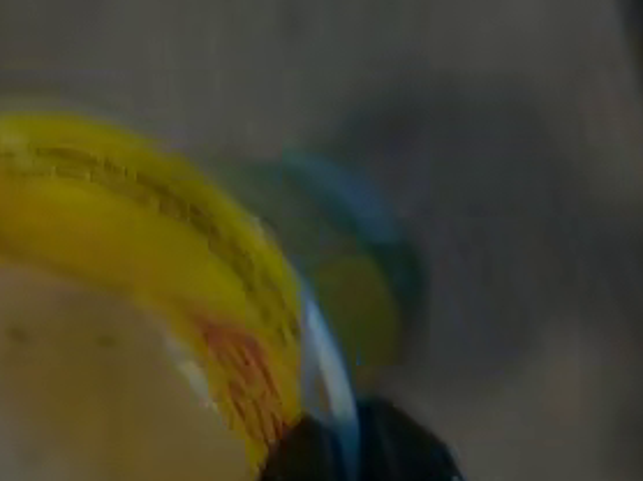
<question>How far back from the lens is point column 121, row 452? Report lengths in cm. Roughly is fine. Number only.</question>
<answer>16</answer>
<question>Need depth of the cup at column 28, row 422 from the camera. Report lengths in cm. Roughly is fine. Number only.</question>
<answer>15</answer>
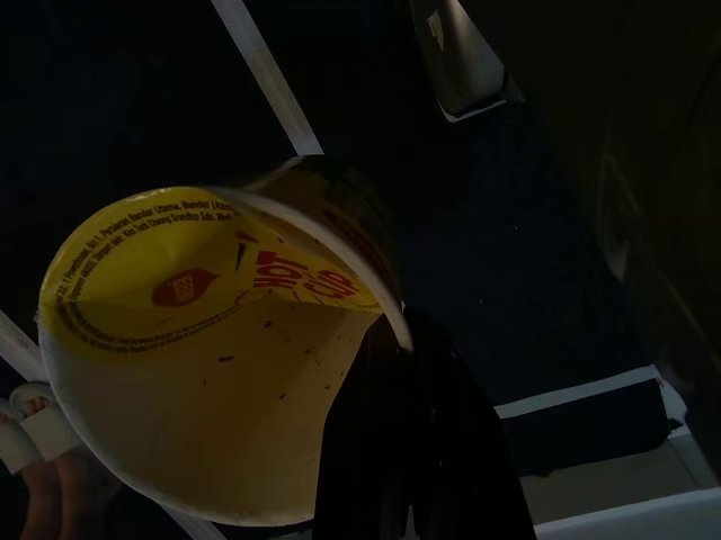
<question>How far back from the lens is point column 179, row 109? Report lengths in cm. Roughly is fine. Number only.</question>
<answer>51</answer>
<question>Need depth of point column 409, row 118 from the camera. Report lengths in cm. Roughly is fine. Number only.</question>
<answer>49</answer>
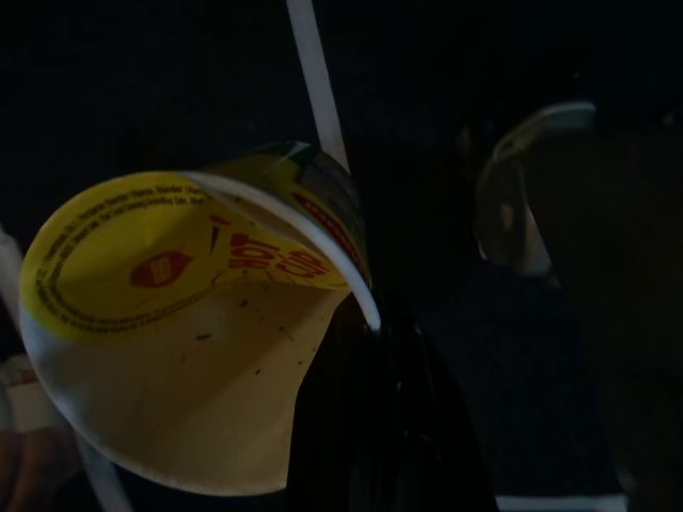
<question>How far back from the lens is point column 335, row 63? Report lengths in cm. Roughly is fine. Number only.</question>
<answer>56</answer>
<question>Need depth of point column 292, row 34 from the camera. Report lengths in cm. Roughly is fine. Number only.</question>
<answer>56</answer>
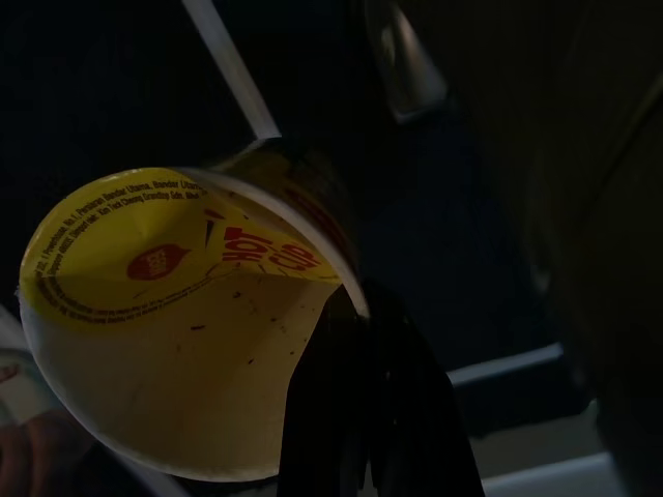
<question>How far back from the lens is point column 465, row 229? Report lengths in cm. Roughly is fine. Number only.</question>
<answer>56</answer>
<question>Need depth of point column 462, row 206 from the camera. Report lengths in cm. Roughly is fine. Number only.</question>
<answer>54</answer>
